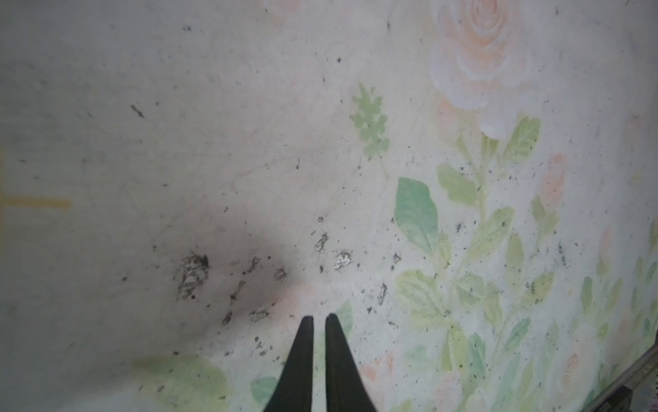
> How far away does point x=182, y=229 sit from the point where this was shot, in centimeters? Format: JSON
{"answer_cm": 9.1}
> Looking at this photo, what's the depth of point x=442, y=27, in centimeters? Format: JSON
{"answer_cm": 13.3}
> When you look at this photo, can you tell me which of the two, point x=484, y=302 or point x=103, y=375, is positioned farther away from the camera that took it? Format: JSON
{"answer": "point x=484, y=302"}
